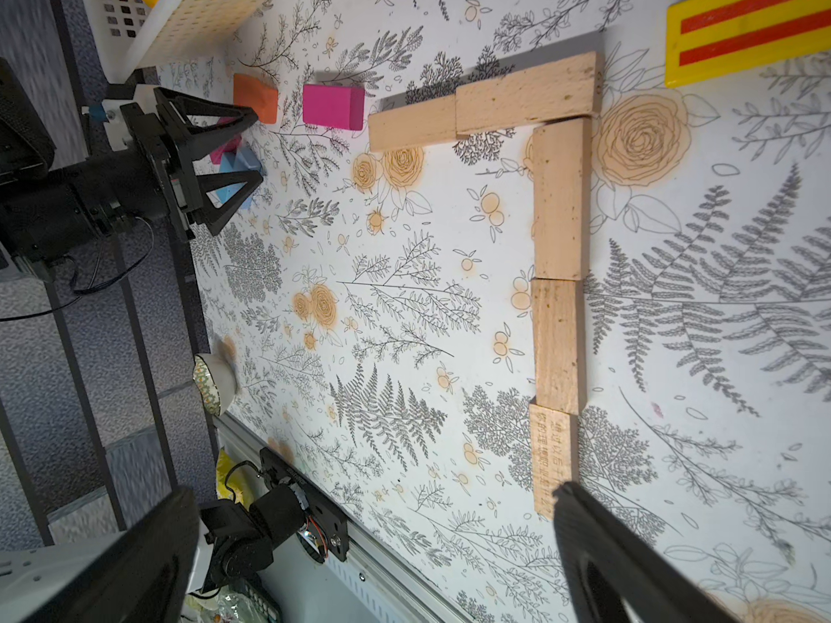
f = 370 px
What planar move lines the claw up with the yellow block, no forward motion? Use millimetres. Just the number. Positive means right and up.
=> (+141, +110)
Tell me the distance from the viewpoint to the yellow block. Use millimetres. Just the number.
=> 134
